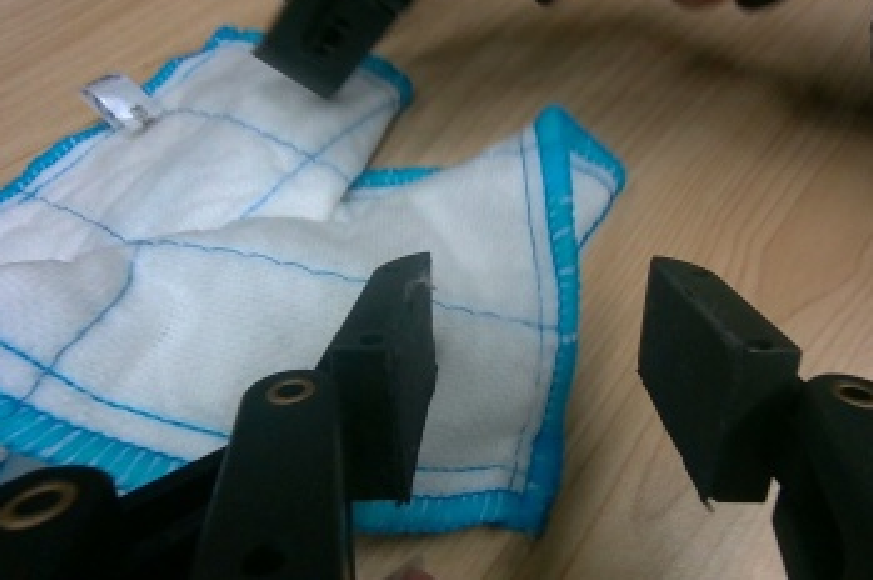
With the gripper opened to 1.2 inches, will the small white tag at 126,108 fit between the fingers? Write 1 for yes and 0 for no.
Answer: 1
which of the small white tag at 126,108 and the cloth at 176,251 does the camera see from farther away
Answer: The small white tag
